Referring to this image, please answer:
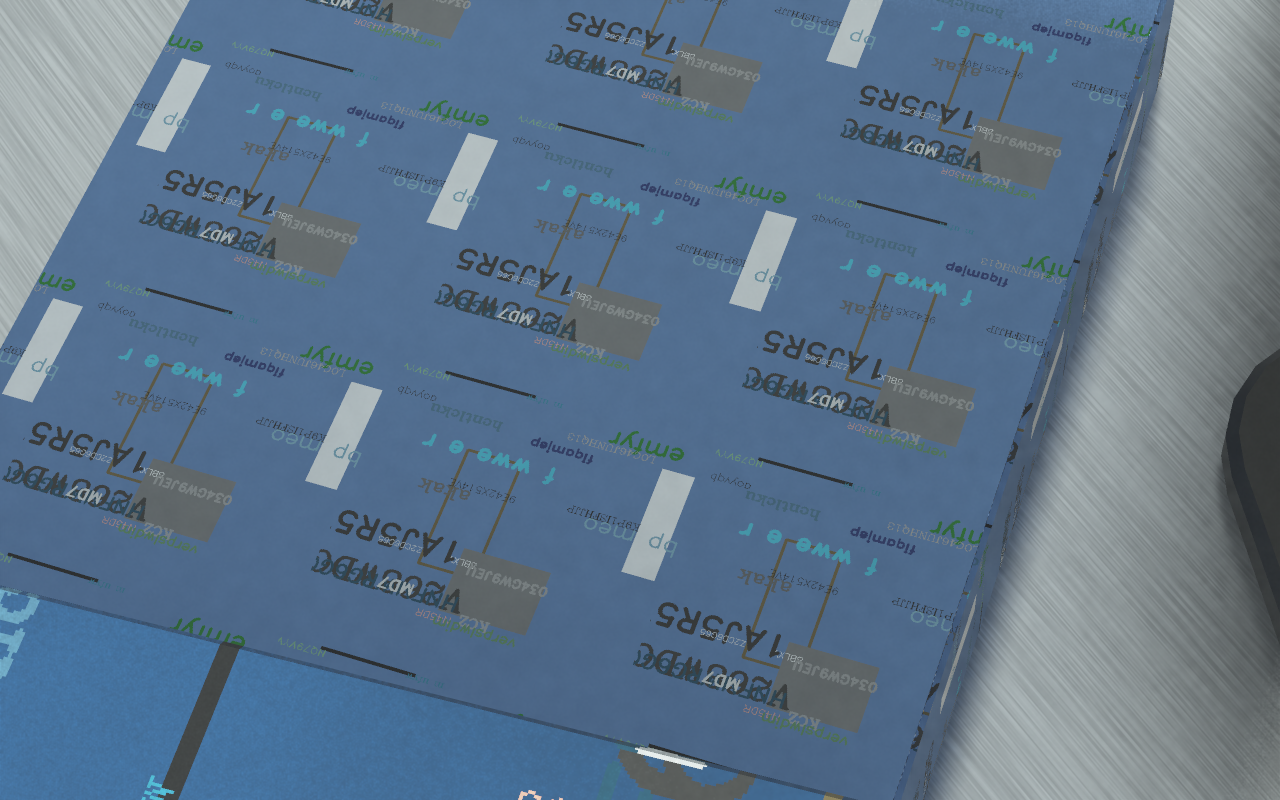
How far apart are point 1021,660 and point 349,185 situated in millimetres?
139

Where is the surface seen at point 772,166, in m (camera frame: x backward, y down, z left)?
(-0.542, -0.040, -0.023)

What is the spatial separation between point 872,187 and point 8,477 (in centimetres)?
15.2

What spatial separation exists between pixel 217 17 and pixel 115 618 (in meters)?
0.252

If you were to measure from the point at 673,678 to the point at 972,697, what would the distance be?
0.062 metres

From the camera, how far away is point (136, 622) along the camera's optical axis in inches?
12.97

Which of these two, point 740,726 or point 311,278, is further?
point 311,278

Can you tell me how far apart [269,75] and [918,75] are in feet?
0.371

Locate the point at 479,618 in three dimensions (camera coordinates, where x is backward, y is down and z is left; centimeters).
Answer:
(-49.7, 3.4, 2.5)

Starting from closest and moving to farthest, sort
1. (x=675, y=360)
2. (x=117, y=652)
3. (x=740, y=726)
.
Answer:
1. (x=117, y=652)
2. (x=740, y=726)
3. (x=675, y=360)

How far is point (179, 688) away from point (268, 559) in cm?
17.9

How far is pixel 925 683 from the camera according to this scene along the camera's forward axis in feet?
1.601

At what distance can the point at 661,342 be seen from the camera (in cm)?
52.4

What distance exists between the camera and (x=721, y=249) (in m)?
0.533

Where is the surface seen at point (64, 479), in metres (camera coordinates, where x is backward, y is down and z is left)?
(-0.513, 0.013, 0.093)

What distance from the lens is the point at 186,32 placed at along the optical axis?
1.846 ft

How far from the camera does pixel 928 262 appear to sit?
1.741 feet

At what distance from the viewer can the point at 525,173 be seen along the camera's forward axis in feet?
1.782

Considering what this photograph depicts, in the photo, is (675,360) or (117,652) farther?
(675,360)

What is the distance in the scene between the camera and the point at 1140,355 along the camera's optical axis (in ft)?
1.842

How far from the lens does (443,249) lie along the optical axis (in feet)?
1.756

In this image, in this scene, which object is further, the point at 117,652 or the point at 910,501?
the point at 910,501

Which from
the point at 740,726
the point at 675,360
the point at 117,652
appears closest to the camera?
the point at 117,652
